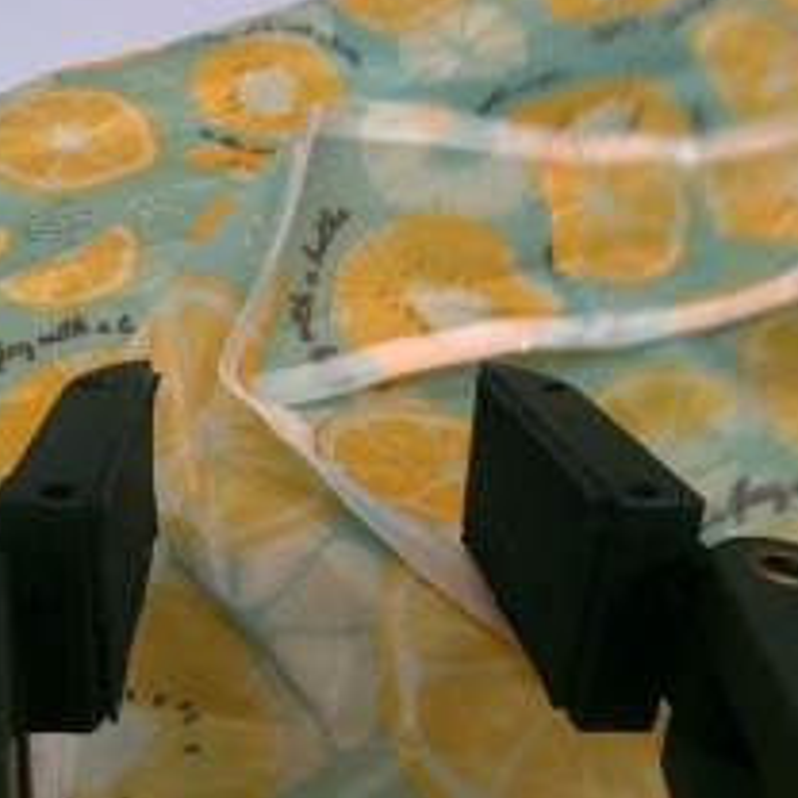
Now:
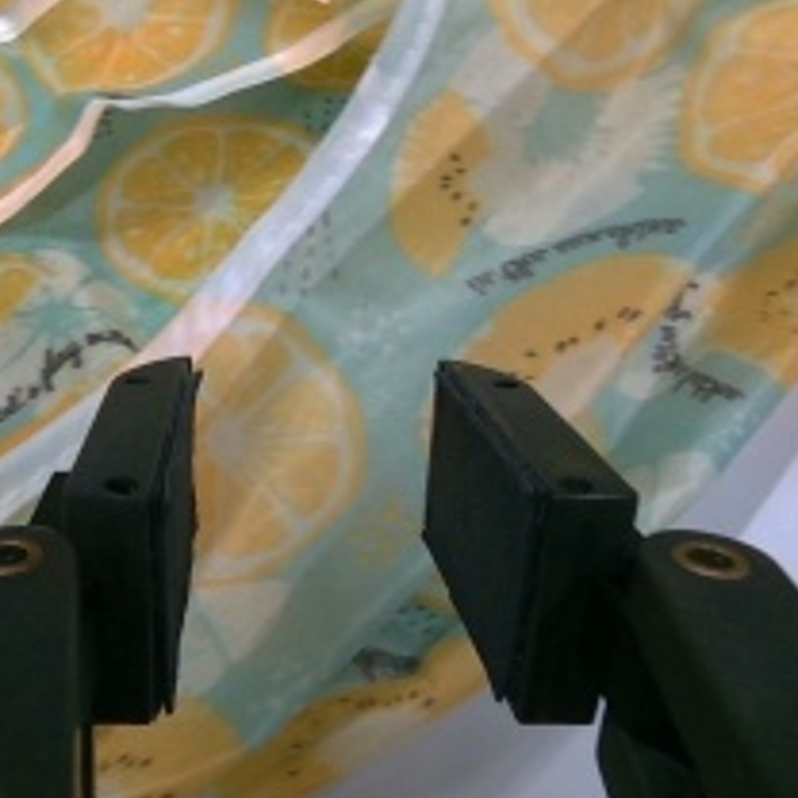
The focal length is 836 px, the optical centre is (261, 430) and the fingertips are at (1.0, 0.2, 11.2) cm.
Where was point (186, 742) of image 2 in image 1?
out of view
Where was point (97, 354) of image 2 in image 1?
out of view
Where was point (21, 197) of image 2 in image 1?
[712, 314]
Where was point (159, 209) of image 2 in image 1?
out of view
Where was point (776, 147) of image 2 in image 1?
out of view
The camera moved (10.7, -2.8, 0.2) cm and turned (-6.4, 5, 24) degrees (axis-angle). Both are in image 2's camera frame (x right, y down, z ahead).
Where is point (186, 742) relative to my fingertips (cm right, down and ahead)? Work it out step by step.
Same point in image 1: out of view, so can't triangulate
Depth ≈ 12.9 cm
Right of the camera = (x - centre x) × depth / focal length = (186 - 261) × 12.9 / 836 = -1.2 cm
Down from the camera = (y - centre y) × depth / focal length = (742 - 430) × 12.9 / 836 = 4.8 cm
Offset = (right, down, depth) - fingertips = (-1.2, 4.8, 12.9) - (1.0, 0.2, 11.2) = (-2.2, 4.6, 1.7) cm
Between the fingers? no
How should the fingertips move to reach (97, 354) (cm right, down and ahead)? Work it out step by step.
Same point in image 1: out of view, so can't triangulate
Depth ≈ 15.7 cm
Right of the camera = (x - centre x) × depth / focal length = (97 - 261) × 15.7 / 836 = -3.1 cm
Down from the camera = (y - centre y) × depth / focal length = (354 - 430) × 15.7 / 836 = -1.4 cm
Offset = (right, down, depth) - fingertips = (-3.1, -1.4, 15.7) - (1.0, 0.2, 11.2) = (-4.1, -1.6, 4.5) cm
Between the fingers? no
